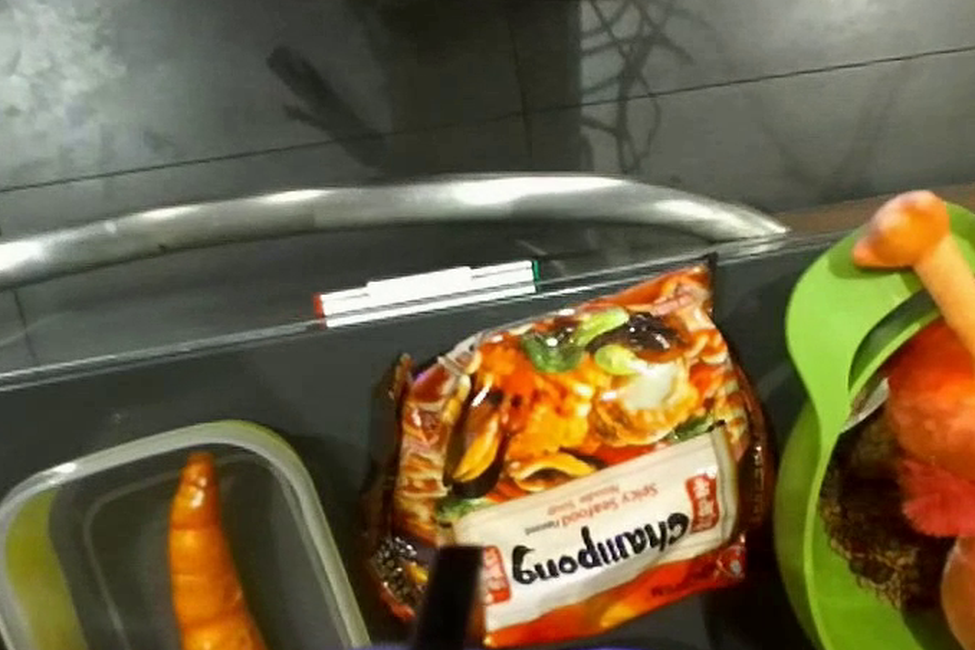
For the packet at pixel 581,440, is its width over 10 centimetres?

yes

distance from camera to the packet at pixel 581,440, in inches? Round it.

approximately 16 inches

